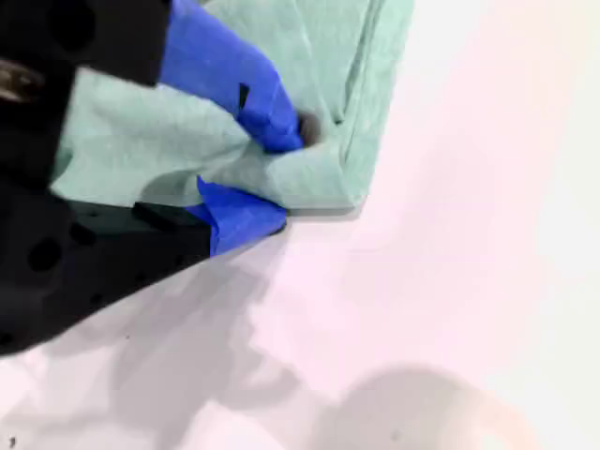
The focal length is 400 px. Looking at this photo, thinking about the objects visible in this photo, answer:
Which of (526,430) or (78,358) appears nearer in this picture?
(526,430)

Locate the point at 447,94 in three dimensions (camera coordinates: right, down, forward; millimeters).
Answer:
(40, -43, 129)

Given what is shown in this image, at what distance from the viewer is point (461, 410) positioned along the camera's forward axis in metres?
0.108

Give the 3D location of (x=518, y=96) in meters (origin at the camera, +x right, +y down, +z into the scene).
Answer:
(0.059, -0.039, 0.122)

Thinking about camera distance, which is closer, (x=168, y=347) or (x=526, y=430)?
(x=526, y=430)

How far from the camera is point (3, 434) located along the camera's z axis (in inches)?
6.15

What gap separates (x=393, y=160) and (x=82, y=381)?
0.464ft

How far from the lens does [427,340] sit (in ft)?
0.376

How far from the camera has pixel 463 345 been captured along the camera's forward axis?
111mm

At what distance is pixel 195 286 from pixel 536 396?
0.357 feet

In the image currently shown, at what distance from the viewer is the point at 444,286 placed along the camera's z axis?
116 mm

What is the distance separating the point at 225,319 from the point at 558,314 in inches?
3.89

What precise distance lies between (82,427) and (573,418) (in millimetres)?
154

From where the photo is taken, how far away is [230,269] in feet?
0.464

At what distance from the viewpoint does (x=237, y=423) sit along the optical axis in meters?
0.126

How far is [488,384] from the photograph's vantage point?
4.23 inches

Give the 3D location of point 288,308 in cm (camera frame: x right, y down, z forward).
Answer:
(-1.1, 3.3, 13.0)

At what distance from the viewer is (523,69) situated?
123 mm

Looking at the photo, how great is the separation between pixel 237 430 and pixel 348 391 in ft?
0.124
